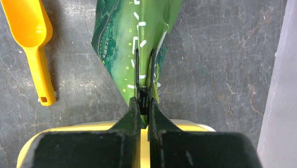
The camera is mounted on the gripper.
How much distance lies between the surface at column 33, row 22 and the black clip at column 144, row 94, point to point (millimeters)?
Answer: ~263 millimeters
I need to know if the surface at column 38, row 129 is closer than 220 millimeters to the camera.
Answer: No
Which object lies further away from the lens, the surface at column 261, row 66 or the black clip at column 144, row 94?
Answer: The surface at column 261, row 66
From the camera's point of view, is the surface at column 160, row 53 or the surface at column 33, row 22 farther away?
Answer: The surface at column 33, row 22
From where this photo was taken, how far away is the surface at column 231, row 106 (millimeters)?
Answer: ~387 millimeters
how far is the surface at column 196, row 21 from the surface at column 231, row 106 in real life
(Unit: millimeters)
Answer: ~231 millimeters
